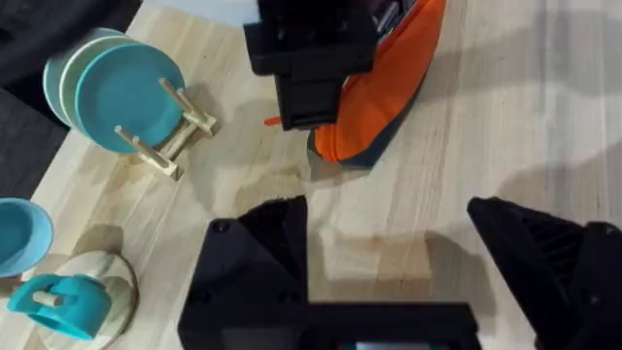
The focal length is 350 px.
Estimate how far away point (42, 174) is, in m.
1.497
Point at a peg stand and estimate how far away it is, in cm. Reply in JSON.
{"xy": [47, 297], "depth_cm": 25.8}
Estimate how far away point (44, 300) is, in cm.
25.8
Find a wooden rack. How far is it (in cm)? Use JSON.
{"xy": [173, 149], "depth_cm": 40.4}
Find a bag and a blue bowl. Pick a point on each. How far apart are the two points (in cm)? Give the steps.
Bag: at (389, 88), depth ~ 32.8 cm
Blue bowl: at (15, 238), depth ~ 27.6 cm
Difference in the image plane ~ 33.0 cm
Depth difference = 32.8 - 27.6 = 5.2 cm
Total distance = sqrt(difference in the image plane**2 + depth difference**2) = sqrt(33.0**2 + 5.2**2) = 33.4 cm
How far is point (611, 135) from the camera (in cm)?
34.8
